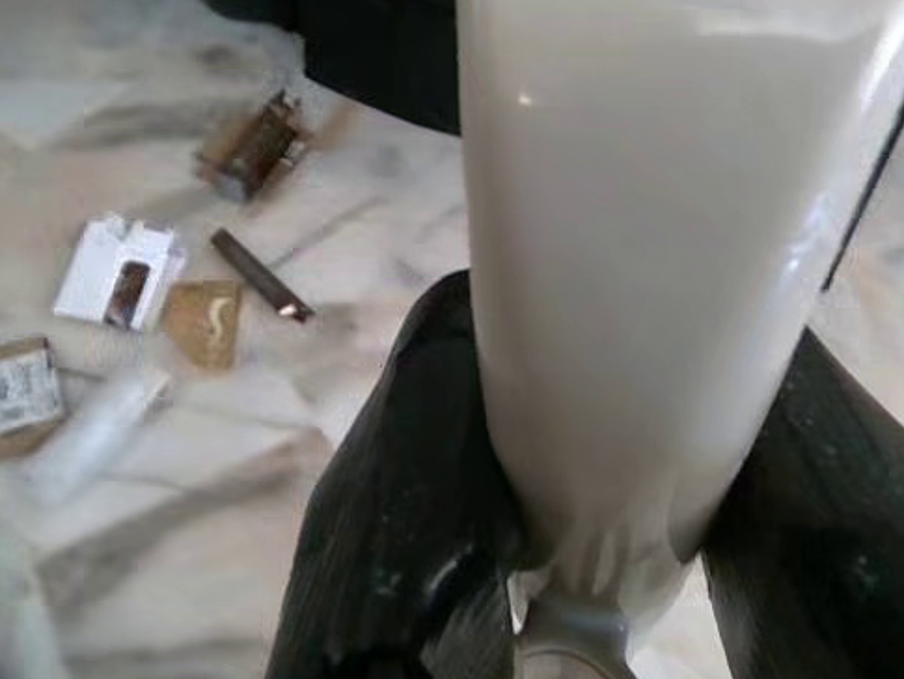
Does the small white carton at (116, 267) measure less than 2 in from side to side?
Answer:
Nope.
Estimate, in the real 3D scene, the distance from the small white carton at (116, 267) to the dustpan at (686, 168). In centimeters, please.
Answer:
Estimated: 100.1 cm.
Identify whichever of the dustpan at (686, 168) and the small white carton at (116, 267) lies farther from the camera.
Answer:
The small white carton is more distant.
